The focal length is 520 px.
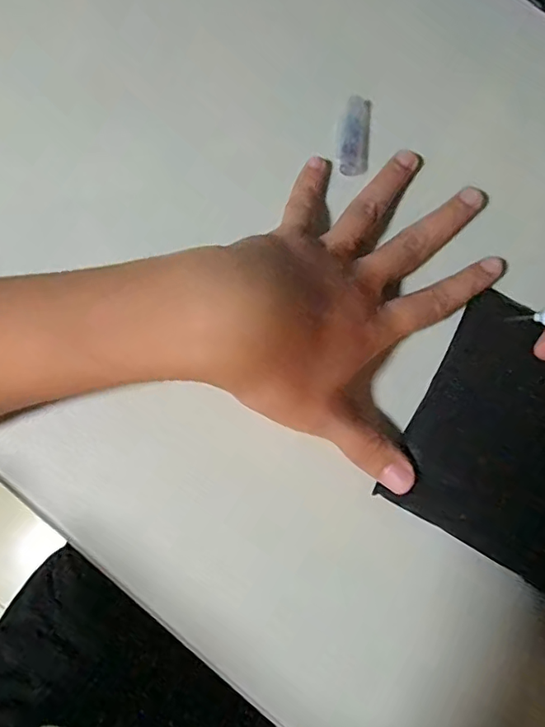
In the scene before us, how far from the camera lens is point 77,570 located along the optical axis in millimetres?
441

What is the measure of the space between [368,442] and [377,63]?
1.035ft

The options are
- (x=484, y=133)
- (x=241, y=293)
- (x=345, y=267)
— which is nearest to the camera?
(x=241, y=293)

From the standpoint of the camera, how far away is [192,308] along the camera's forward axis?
0.209 metres

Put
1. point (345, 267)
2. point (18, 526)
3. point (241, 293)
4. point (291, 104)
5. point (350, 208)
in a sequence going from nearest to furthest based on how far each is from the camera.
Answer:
point (241, 293), point (345, 267), point (350, 208), point (291, 104), point (18, 526)

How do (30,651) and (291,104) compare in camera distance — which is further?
(291,104)

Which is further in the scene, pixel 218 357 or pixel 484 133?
pixel 484 133

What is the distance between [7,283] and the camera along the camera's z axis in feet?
0.760

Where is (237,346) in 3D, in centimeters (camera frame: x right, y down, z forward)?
(-1.4, -0.7, 21.3)

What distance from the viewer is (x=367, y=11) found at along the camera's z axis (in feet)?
1.338

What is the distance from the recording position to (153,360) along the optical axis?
21.0cm

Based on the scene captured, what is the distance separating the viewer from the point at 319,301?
0.229 meters

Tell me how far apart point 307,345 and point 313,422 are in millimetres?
40

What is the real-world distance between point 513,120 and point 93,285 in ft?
0.998

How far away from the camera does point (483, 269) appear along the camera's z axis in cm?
29.0

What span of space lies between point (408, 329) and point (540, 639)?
0.548 ft

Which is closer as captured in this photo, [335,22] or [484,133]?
[484,133]

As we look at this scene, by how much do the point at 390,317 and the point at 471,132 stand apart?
18.7cm

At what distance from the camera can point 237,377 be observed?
0.219m

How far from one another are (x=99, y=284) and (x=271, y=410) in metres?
0.092

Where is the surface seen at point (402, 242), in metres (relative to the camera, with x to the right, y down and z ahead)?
(0.070, -0.065, 0.283)

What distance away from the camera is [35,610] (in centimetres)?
43.7

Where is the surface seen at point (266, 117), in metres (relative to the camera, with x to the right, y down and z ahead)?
(-0.005, -0.220, 0.467)
